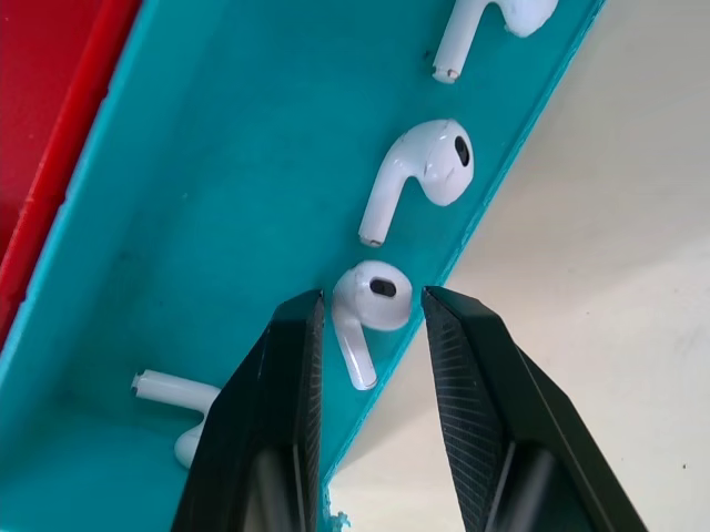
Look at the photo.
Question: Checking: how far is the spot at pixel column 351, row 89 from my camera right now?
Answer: 0.101 m.

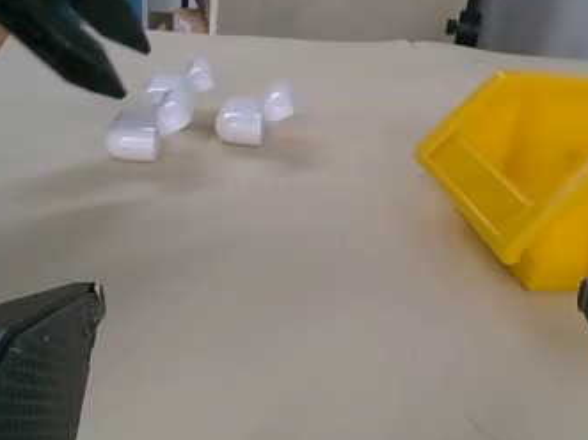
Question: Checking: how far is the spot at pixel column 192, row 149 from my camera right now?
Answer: 0.444 m.

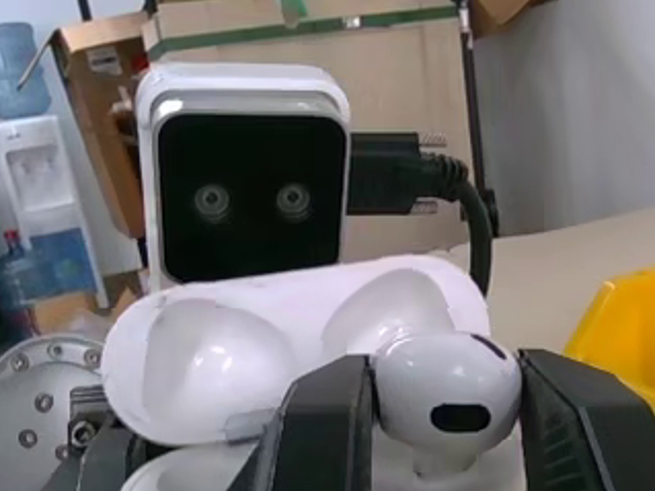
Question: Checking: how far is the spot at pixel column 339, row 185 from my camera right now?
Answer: 0.181 m.

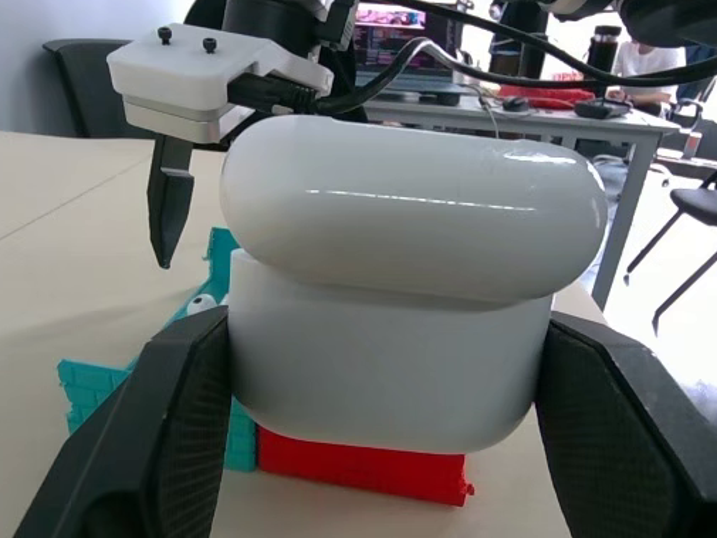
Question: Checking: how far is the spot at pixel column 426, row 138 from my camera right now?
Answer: 0.081 m.

